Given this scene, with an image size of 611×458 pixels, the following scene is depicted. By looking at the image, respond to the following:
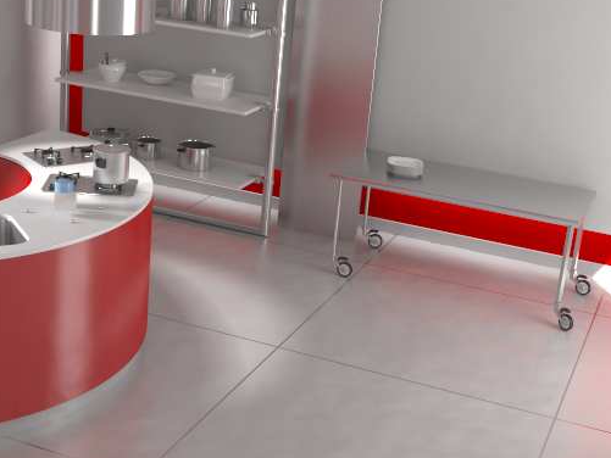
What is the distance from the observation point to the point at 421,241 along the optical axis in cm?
774

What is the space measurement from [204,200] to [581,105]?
2908 mm

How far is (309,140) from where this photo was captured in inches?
295

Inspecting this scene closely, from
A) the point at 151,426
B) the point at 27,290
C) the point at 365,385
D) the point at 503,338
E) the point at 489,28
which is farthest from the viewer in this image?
the point at 489,28

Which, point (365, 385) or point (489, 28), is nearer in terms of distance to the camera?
point (365, 385)

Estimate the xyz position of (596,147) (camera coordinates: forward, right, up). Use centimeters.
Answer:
(685, 184, 51)

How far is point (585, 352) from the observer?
20.3ft

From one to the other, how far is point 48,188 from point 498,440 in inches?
98.4

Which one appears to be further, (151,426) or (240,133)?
(240,133)

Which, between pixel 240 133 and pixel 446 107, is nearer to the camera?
pixel 446 107

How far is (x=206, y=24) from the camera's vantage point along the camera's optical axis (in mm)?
7094

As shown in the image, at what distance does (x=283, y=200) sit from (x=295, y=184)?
16 cm

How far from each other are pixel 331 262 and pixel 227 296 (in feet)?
3.15

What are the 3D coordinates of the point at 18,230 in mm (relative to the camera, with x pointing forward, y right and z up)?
(4798, -1278, -8)

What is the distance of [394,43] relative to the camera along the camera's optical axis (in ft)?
23.5

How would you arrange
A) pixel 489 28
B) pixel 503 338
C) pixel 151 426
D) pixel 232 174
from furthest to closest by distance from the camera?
pixel 232 174 → pixel 489 28 → pixel 503 338 → pixel 151 426

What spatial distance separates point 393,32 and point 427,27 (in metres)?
0.23

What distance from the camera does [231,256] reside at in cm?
713

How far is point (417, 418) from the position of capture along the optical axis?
528 cm

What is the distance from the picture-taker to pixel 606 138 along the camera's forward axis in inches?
268

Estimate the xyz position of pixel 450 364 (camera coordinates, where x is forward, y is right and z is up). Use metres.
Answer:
(5.88, 0.78, -0.74)

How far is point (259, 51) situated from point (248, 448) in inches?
137

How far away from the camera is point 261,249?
7.31m
